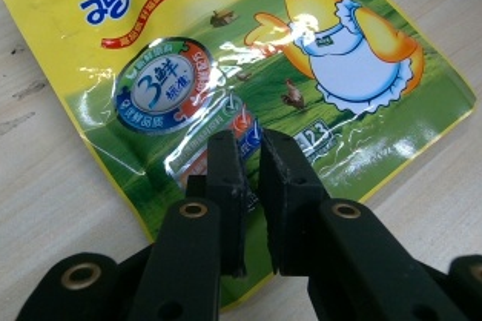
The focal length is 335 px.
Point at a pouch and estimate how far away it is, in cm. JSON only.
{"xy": [232, 51], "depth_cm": 12.9}
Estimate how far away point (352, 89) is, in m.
0.127
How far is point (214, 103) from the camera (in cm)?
12.1
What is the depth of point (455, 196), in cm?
13.3
